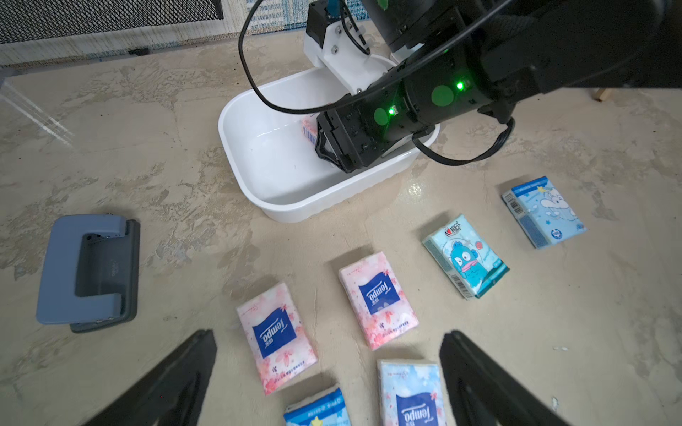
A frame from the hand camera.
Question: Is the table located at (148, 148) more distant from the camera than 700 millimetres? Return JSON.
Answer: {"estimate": false}

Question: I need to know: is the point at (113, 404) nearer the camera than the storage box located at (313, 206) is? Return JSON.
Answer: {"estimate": true}

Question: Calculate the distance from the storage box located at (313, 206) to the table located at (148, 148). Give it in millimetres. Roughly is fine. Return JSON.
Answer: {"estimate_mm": 257}

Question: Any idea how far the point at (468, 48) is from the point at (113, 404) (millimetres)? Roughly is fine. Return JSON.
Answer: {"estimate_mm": 210}

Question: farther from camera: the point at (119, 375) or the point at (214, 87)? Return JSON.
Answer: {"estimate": "point at (214, 87)"}

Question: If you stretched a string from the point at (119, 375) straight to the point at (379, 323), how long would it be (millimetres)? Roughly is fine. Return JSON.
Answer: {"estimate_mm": 246}

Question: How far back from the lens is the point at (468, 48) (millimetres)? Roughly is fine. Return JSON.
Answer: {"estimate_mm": 141}

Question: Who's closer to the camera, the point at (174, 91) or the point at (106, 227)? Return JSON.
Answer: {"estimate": "point at (106, 227)"}

